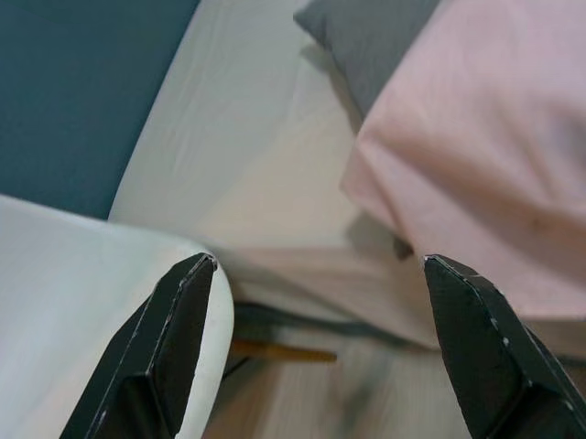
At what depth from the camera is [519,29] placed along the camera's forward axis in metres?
0.200

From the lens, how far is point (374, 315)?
513 millimetres

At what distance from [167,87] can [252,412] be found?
0.761 m

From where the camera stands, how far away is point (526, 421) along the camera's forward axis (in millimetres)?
69

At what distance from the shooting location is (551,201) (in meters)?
0.196

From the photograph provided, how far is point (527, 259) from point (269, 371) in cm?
75.5

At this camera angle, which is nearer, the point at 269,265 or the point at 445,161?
the point at 445,161

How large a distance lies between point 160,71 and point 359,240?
2.126 feet

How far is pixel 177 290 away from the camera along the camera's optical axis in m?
0.085

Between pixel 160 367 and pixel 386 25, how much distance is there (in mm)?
458

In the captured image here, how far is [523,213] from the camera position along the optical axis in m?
0.215

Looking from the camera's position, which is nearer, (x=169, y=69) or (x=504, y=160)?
(x=504, y=160)

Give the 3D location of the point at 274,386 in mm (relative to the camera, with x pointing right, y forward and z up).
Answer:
(-51, 868, -384)

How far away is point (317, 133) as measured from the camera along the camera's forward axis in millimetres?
546

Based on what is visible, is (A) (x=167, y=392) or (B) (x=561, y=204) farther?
(B) (x=561, y=204)

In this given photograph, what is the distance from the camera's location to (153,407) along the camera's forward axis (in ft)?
0.237

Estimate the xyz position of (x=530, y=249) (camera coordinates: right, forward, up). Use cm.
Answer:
(14.8, 23.6, -1.8)
